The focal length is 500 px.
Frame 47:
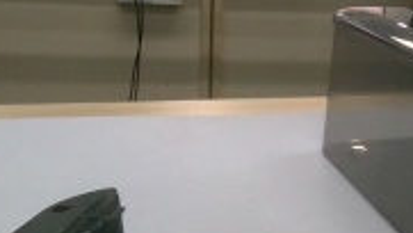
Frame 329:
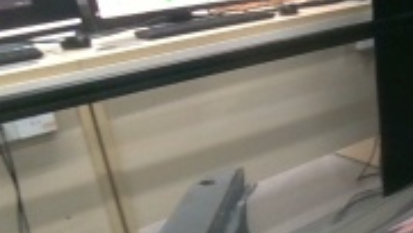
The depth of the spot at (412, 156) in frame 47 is 0.25 meters.
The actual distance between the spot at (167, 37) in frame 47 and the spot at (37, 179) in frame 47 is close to 1.22 meters.
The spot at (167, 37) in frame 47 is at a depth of 1.51 meters.
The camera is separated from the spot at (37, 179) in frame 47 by 0.32 meters.
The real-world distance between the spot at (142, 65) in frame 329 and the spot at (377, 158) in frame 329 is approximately 1.30 meters.
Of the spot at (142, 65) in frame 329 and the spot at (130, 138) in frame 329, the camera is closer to the spot at (142, 65) in frame 329.
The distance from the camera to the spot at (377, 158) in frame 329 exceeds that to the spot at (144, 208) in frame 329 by 0.54 meters.
